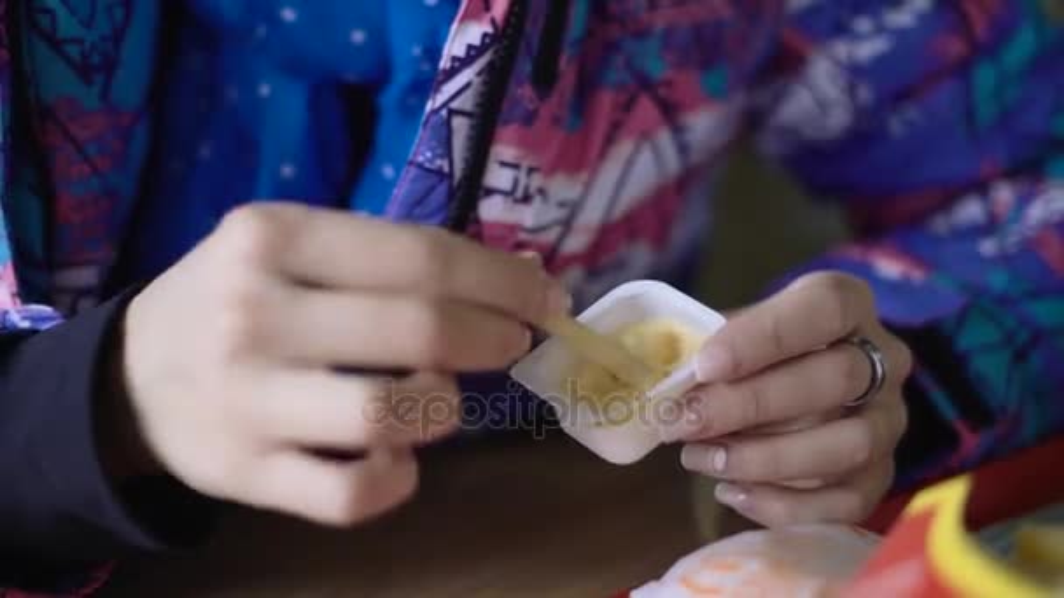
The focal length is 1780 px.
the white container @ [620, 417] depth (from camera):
0.45 metres
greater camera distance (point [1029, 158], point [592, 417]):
point [1029, 158]
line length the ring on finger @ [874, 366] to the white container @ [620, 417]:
0.08 metres
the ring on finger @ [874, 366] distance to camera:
0.49 metres
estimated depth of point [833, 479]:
0.49 metres
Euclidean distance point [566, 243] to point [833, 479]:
0.11 metres
